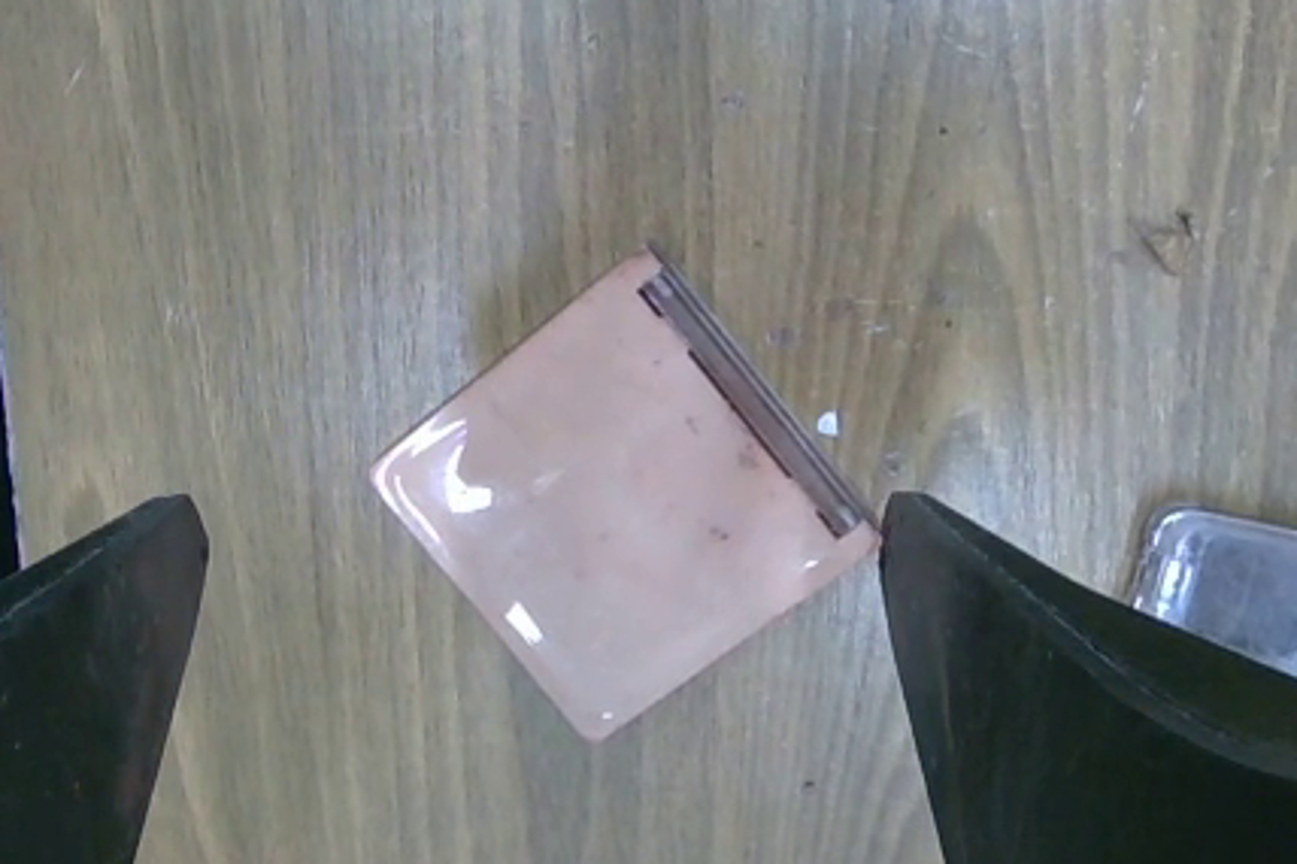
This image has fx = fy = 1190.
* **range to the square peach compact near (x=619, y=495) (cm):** 21.0
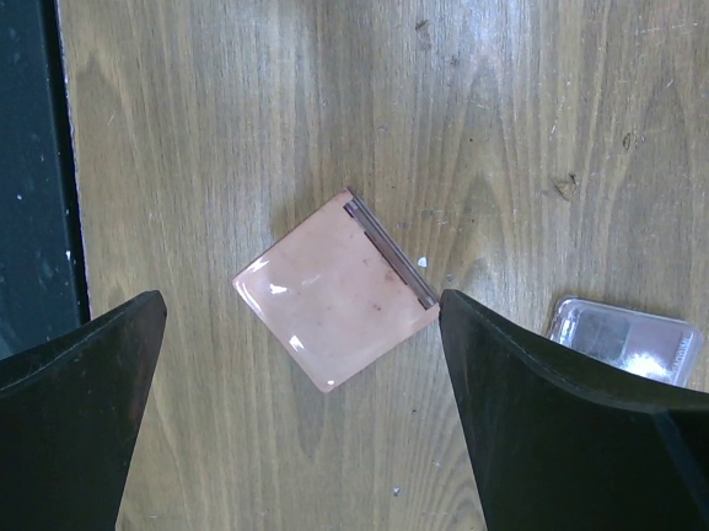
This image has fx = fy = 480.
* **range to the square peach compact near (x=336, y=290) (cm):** 20.6
